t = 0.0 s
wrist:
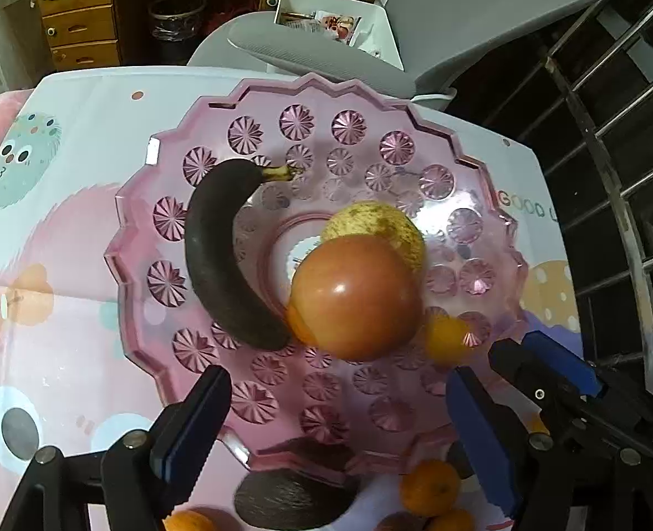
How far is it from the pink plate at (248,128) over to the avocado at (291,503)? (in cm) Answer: 24.9
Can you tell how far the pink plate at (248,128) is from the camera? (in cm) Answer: 23.6
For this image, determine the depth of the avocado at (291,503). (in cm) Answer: 15.3
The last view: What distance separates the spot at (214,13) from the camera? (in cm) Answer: 104.9
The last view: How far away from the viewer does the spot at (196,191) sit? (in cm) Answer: 20.1
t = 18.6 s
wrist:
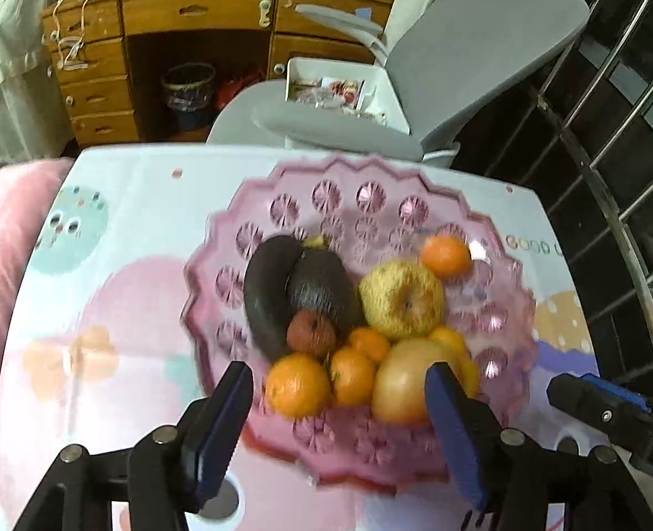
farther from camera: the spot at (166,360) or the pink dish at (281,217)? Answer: pink dish at (281,217)
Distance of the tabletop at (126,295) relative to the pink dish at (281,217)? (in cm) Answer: 16.0
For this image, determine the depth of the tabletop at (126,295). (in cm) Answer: 27.4
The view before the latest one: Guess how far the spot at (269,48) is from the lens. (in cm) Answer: 31.5
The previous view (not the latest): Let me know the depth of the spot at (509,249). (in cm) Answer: 23.5
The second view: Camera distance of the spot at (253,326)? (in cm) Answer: 23.3
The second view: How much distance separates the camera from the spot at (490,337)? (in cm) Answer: 26.6
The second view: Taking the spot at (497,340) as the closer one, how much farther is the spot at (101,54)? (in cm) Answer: 53.7
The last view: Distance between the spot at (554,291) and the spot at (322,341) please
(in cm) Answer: 32.6
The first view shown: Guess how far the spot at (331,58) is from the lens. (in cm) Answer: 33.7
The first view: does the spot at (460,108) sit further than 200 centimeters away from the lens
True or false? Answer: false
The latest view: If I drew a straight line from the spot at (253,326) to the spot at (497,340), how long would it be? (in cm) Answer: 19.9
